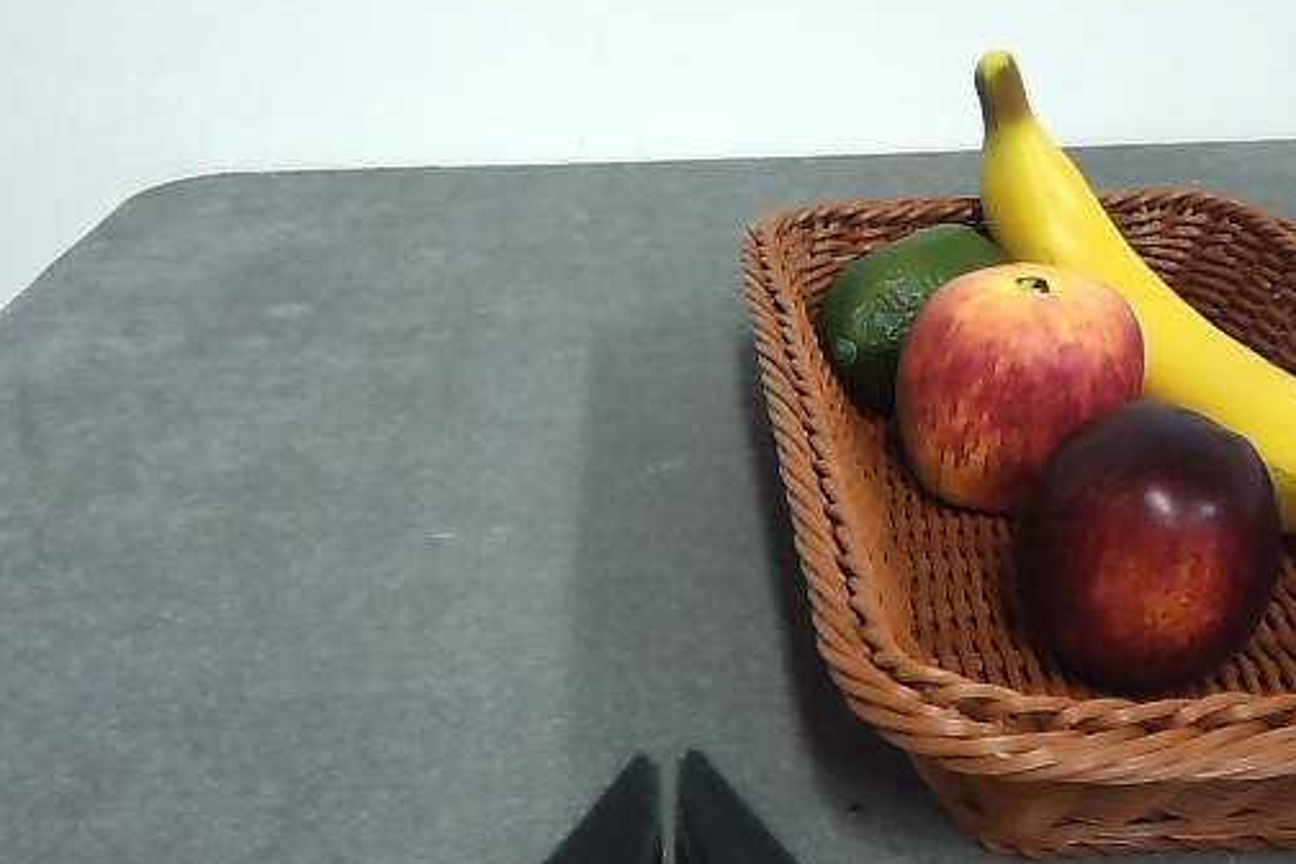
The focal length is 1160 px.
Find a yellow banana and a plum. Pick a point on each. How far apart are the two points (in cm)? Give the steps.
Yellow banana: pixel (1166, 327), depth ≈ 36.7 cm
Plum: pixel (1145, 546), depth ≈ 26.5 cm
Offset across the image ≈ 8.1 cm
Depth offset = 36.7 - 26.5 = 10.2 cm
Total distance = sqrt(offset across the image^2 + depth offset^2) = sqrt(8.1^2 + 10.2^2) = 13.0 cm
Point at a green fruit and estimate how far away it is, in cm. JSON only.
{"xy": [896, 304], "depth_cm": 38.5}
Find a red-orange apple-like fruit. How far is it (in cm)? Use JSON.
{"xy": [1011, 381], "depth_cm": 32.3}
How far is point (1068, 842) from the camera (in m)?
0.253
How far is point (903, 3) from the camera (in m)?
0.674
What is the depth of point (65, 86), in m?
0.668
